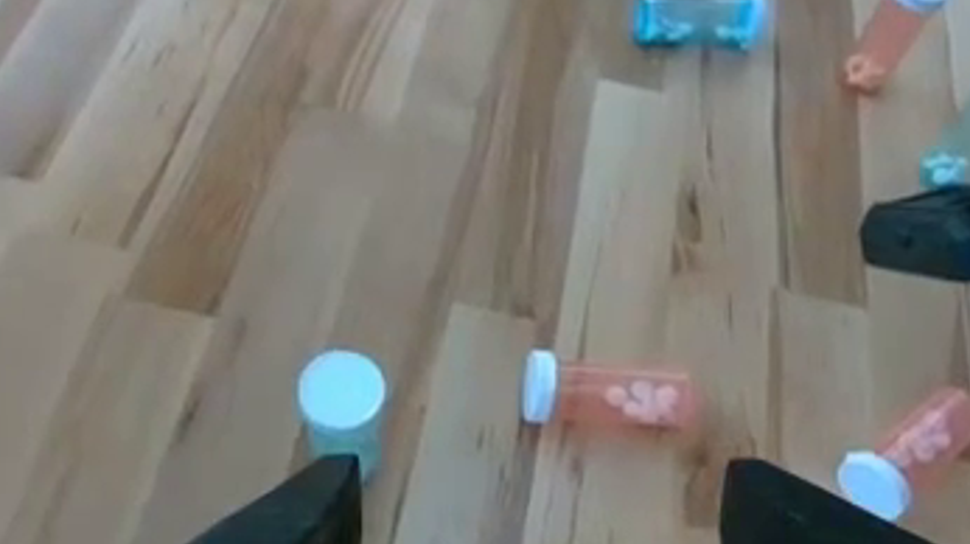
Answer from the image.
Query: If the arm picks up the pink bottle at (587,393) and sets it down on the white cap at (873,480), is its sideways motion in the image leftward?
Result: no
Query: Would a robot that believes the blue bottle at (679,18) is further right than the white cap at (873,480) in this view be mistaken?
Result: yes
